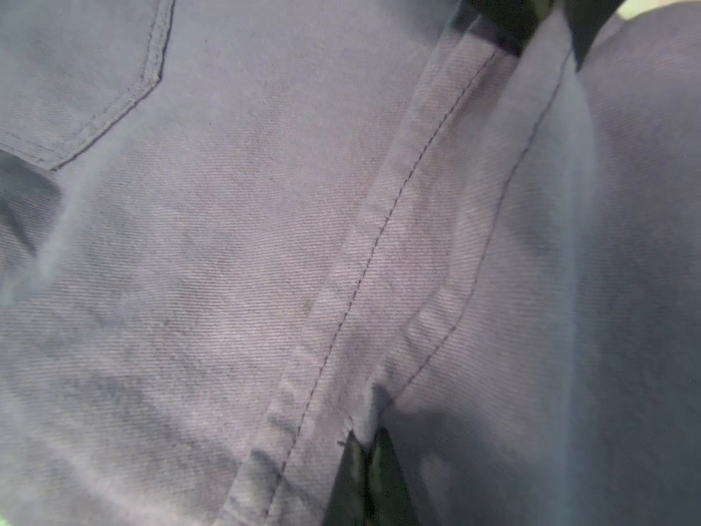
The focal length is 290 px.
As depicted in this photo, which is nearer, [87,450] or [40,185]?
[87,450]

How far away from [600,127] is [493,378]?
0.089 meters

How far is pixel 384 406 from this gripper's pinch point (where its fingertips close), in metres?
0.013

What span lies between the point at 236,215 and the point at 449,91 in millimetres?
93

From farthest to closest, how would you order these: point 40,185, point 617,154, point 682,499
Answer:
point 40,185 → point 617,154 → point 682,499

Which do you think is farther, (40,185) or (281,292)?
(40,185)

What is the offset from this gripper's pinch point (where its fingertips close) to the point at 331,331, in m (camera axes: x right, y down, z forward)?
(-0.009, -0.032, 0.007)

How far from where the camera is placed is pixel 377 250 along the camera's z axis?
0.104m

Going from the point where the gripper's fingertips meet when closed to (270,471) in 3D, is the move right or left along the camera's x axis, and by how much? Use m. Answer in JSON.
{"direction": "left", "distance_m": 0.027}

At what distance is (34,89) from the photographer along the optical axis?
150 millimetres

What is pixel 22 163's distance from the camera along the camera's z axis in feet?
0.453

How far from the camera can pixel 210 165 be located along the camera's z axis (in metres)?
0.123

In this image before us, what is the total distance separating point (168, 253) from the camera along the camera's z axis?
10.9 centimetres

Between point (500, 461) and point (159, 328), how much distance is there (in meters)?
0.114

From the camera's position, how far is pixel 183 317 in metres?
0.101

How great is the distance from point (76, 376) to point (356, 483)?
0.297ft

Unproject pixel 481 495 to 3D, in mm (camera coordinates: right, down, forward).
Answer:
(38, 63, 82)

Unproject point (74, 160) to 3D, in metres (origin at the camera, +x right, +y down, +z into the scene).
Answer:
(-0.120, -0.042, 0.136)

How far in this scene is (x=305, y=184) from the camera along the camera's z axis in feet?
0.376

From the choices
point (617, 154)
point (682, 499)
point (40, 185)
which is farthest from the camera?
point (40, 185)

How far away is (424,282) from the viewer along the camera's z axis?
4.02 inches

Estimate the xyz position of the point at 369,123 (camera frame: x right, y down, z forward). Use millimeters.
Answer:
(8, -52, 120)

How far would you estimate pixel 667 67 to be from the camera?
9.9 cm

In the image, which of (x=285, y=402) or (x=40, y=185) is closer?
(x=285, y=402)

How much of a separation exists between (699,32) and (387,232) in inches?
4.84
